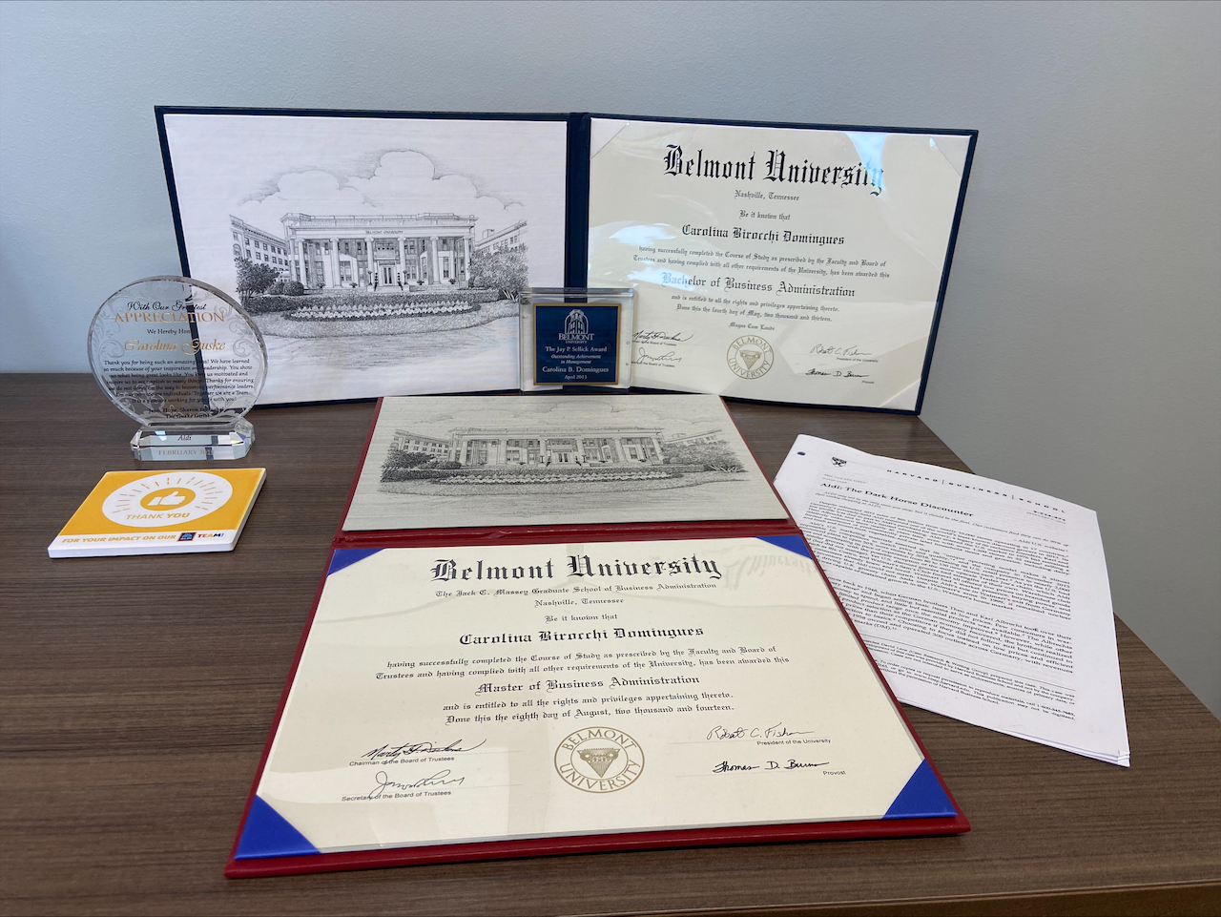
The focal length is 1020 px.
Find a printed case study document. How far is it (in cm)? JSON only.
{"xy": [968, 593], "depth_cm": 69.7}
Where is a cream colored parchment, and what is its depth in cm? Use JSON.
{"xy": [580, 695], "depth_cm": 58.3}
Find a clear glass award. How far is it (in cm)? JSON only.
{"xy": [179, 367], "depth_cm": 81.2}
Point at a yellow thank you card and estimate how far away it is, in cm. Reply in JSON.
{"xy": [161, 514], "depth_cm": 73.3}
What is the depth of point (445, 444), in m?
0.83
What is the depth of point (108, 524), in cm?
72.0
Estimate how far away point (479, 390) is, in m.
0.93
